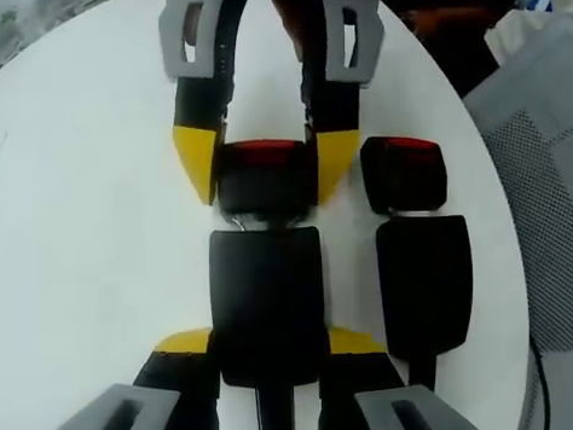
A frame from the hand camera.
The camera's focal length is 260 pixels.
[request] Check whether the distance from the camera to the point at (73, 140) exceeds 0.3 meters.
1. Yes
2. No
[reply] 2.
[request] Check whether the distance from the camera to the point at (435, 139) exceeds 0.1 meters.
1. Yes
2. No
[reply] 1.
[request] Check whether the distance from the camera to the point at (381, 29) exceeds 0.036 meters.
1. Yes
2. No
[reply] 1.
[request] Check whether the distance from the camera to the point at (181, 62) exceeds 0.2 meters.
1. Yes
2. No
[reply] 2.
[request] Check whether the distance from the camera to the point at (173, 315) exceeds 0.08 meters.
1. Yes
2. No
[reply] 1.
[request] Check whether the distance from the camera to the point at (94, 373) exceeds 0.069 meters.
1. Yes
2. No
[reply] 1.
